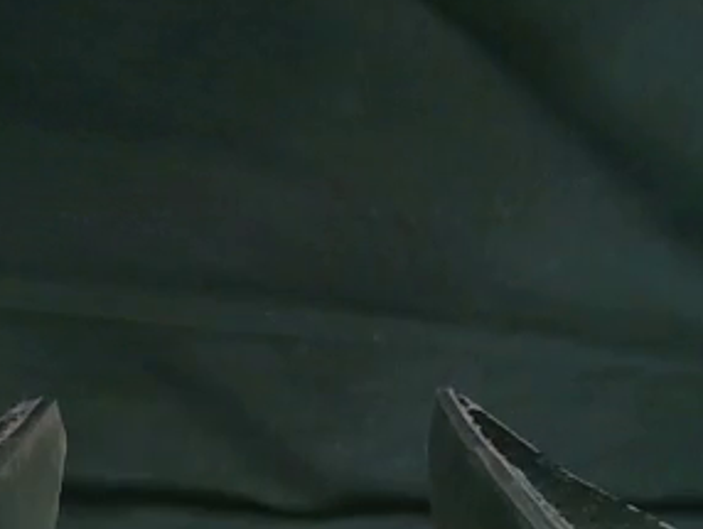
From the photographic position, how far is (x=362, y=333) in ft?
0.686

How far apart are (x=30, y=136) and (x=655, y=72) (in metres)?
0.121

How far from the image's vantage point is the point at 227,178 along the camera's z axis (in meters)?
0.178

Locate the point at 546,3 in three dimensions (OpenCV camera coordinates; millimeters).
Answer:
(35, -47, 182)

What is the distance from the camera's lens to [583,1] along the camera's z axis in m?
0.184

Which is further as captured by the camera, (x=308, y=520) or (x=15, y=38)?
(x=308, y=520)

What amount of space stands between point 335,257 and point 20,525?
9.4 cm

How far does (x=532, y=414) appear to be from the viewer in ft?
0.798

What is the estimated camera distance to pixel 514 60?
186 mm

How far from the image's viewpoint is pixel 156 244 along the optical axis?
0.180 meters

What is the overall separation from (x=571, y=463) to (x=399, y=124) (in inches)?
4.70

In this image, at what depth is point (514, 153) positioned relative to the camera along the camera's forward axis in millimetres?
198

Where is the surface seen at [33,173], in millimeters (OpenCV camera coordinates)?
(-56, -16, 164)

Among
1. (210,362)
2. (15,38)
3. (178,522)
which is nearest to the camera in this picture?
(15,38)

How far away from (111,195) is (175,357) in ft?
0.137

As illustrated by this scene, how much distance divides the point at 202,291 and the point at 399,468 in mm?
78

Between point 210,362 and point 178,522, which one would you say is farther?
point 178,522

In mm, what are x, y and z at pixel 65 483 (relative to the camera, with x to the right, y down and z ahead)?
(-64, 49, 207)

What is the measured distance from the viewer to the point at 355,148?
0.184 m

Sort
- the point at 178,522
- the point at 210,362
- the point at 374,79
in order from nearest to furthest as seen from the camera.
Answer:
the point at 374,79
the point at 210,362
the point at 178,522

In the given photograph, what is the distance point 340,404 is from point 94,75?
0.097m

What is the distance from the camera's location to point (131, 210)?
0.573 feet

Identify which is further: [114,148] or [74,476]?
[74,476]
